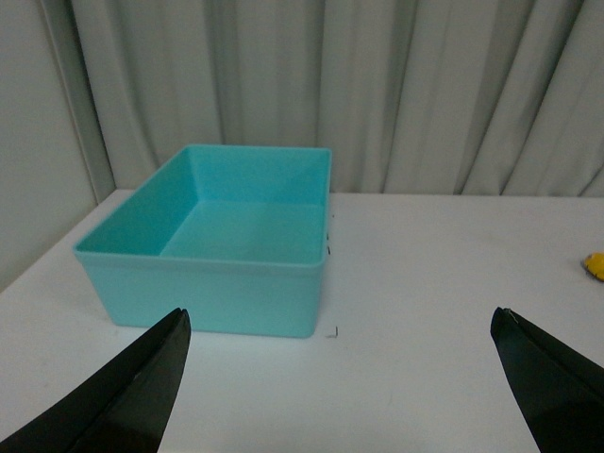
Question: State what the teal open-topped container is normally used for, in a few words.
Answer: Holding or storing things

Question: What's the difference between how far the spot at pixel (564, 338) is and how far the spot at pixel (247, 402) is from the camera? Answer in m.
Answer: 0.082 m.

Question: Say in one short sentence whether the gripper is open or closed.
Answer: The gripper is open.

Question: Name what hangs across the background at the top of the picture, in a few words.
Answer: A pale grey curtain

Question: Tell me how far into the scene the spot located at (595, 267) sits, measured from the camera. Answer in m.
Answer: 0.524 m.

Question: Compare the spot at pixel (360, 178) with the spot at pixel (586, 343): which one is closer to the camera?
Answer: The spot at pixel (586, 343).

